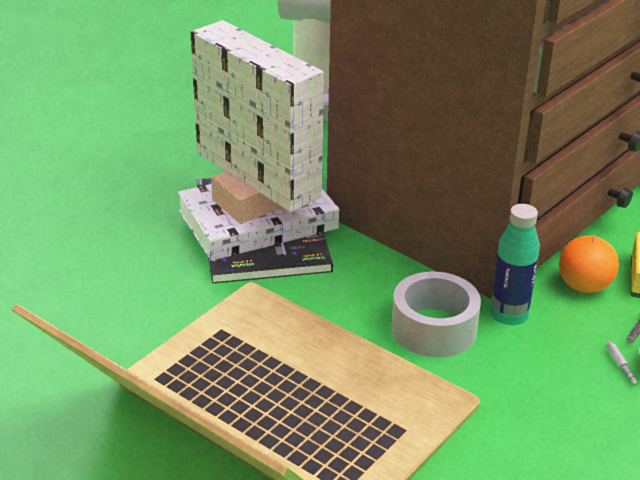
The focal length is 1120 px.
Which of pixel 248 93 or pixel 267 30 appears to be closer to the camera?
pixel 248 93

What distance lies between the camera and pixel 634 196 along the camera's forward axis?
1581mm

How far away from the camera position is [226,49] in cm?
135.7

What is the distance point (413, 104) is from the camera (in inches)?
52.42

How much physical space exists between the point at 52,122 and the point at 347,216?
0.524 m

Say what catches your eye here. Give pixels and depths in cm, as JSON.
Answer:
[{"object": "bottle", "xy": [516, 267], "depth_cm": 129.5}]

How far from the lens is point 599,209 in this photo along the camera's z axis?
1.492 m

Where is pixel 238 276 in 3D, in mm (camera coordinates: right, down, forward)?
(-102, 46, 1406)

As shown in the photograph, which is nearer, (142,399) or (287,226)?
(142,399)

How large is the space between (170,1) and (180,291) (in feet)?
2.911

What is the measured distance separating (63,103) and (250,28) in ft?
1.323

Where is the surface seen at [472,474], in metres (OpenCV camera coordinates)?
(0.156, 0.240, 1.149)

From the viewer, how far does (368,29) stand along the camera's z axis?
1.328 m

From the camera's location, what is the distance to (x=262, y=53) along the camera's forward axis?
1350mm

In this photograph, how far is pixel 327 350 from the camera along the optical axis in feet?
4.215

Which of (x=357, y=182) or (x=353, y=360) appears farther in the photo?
(x=357, y=182)

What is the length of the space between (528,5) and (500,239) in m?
0.282

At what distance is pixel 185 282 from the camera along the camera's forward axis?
4.606 ft
